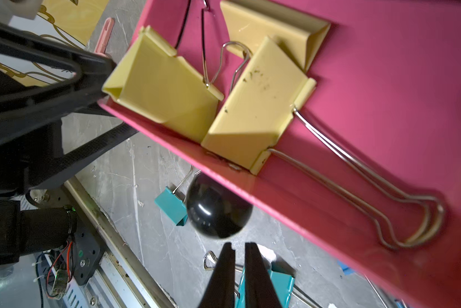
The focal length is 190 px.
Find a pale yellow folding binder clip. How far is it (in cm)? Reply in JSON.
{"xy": [155, 84], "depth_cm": 9.2}
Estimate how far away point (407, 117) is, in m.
0.074
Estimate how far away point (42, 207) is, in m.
0.340
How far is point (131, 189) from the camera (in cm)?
30.5
